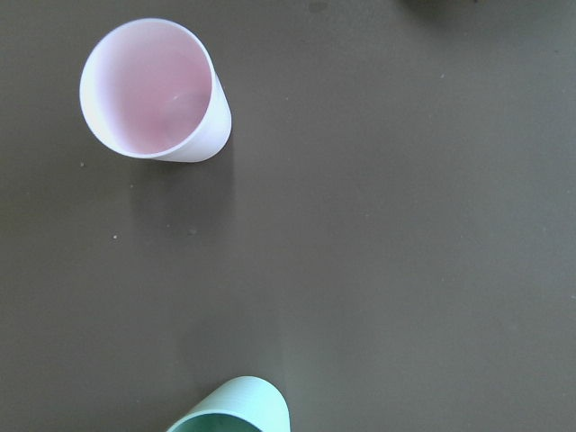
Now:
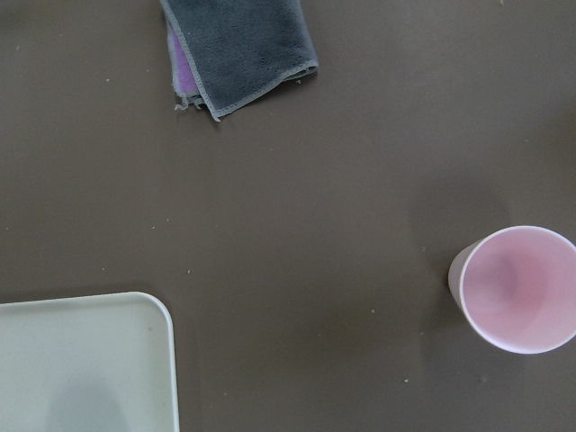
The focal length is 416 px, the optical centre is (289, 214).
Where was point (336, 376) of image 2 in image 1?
[45, 236]
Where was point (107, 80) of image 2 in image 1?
out of view
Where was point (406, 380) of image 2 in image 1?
[115, 236]
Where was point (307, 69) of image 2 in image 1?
out of view
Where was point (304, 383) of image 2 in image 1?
[13, 245]
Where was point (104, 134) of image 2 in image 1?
out of view
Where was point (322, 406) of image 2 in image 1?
[30, 268]
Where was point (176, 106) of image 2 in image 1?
out of view
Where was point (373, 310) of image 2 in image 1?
[84, 164]
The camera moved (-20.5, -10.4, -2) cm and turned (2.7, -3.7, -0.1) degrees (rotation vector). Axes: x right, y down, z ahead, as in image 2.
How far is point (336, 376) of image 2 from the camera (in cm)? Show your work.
Same point in image 1: (45, 236)
Lens distortion: small
Corrected for the turn = (45, 236) rotated by (-2.7, 3.7, 0.1) degrees = (79, 254)
Disparity in x = 79 - 336 = -257 px
Pixels from centre = 79 - 289 = -210 px
Depth = (focal length · move right - pixels from centre · move ahead) / disparity = (416 · (-20.5) - (-210) · (-2)) / (-257) = (-8528 - 420) / (-257) = -8948 / (-257) = 34.8 cm
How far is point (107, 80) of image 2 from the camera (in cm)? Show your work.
Same point in image 1: out of view, so can't triangulate
Depth ≈ 40.3 cm
